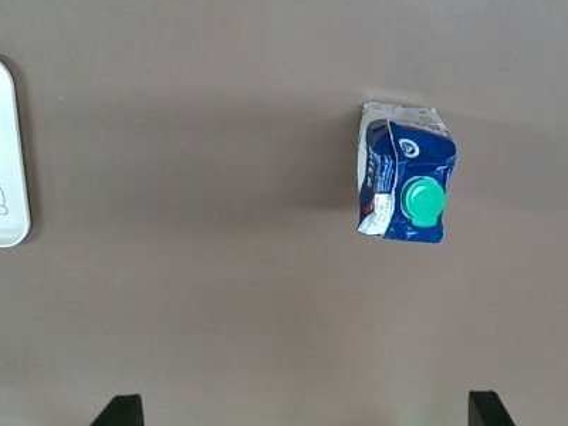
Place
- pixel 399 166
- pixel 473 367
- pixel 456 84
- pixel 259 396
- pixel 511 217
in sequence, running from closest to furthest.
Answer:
pixel 399 166, pixel 456 84, pixel 511 217, pixel 473 367, pixel 259 396

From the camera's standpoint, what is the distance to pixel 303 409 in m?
0.710

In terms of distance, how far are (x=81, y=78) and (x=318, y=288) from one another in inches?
13.73

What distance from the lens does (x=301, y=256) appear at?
2.099 feet

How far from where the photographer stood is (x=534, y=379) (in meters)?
0.652

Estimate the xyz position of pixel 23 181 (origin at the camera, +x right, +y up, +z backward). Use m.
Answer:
(-0.291, 0.036, -0.649)

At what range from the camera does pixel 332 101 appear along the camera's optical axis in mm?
576

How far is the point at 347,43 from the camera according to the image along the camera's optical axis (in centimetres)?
55.4

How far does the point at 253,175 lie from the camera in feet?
2.019

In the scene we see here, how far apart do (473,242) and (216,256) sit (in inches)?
11.67

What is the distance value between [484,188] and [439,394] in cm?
27.3

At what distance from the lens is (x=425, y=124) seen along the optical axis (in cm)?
46.1

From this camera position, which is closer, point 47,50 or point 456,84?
point 456,84

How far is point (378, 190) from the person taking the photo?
39.3cm

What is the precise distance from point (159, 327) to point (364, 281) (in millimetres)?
259

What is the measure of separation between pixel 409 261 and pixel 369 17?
27.2 cm

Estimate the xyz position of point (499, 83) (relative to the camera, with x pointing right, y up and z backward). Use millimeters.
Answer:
(222, 134, -545)

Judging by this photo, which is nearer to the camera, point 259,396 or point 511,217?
point 511,217

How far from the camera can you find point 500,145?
22.27 inches

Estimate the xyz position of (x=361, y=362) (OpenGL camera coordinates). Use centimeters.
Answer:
(9.7, -18.5, -67.7)

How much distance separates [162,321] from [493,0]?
0.523 meters

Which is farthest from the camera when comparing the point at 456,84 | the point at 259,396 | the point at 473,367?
the point at 259,396
